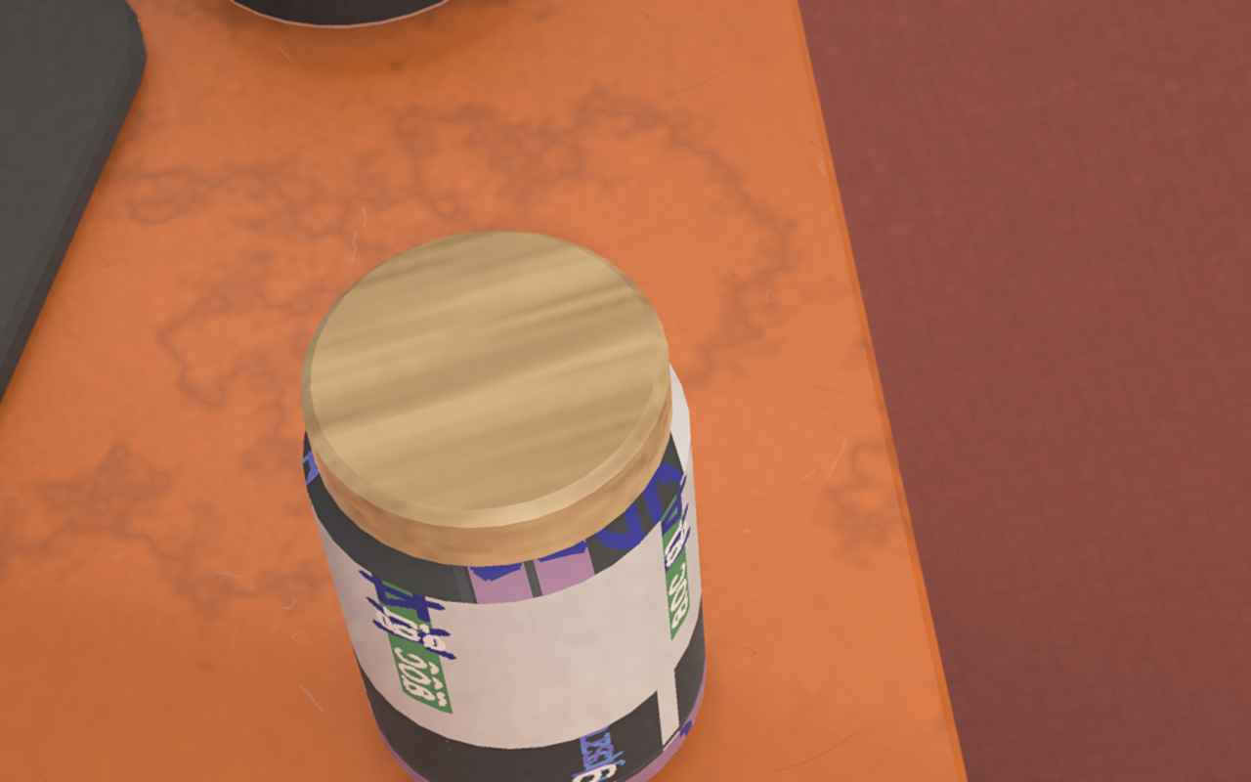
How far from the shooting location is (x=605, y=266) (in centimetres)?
40.6

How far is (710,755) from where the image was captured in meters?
0.466

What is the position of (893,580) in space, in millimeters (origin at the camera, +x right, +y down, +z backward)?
(52, 37, -486)

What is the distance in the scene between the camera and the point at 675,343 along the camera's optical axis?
0.524 metres

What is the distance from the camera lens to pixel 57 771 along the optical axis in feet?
1.549

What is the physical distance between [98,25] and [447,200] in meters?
0.096

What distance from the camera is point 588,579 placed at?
0.394 m

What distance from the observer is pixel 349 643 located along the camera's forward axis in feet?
1.591

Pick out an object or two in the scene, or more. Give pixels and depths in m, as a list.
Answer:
- jar [509,510]: 0.379 m

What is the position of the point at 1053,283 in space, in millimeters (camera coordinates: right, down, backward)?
(228, -57, -1326)

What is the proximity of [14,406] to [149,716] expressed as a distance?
0.084 meters

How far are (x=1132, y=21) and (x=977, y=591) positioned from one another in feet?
1.313

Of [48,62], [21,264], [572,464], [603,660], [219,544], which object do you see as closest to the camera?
[572,464]

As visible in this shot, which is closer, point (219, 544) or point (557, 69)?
point (219, 544)

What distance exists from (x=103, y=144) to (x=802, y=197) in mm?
157

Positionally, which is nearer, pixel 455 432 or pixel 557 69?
pixel 455 432

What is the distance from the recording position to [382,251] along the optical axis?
54.4 cm

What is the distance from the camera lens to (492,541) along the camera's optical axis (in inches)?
15.06
